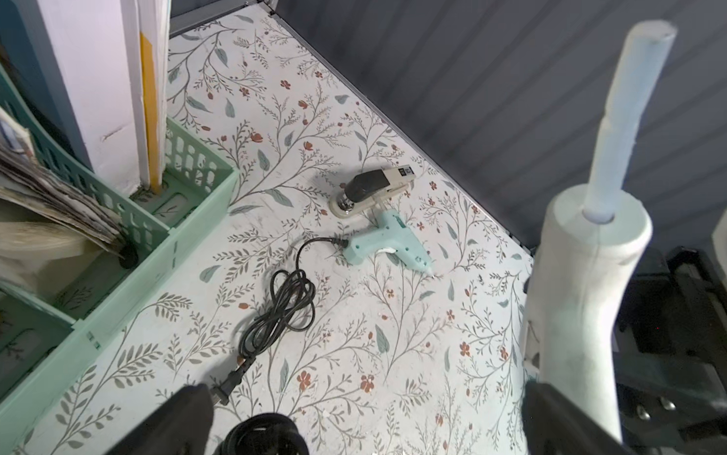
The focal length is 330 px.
Q: Now find how far the point at [317, 160] is from the point at [49, 394]. (Unit: cm)
A: 34.6cm
Q: Pick the farther one: the point at [268, 65] or the point at [49, 394].
A: the point at [268, 65]
Q: Roughly how far is the point at [395, 99] from the point at [268, 65] in the actual scene, in cm?
A: 25.7cm
Q: depth of the point at [199, 98]
(Unit: cm)
A: 41.8cm
